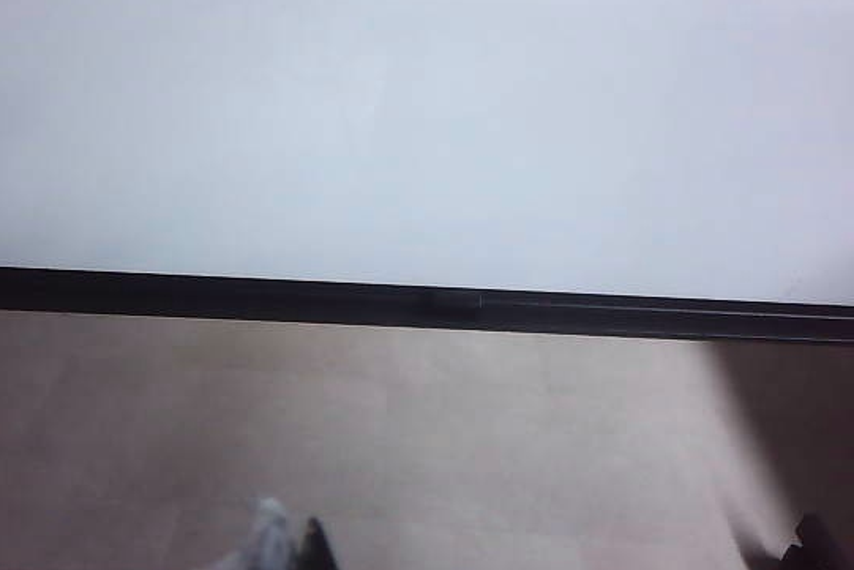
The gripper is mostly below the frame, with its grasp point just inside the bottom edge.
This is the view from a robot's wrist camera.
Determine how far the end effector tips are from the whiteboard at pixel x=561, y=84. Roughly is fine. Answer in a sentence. The distance from the fingertips to the whiteboard at pixel x=561, y=84 is 35 cm.
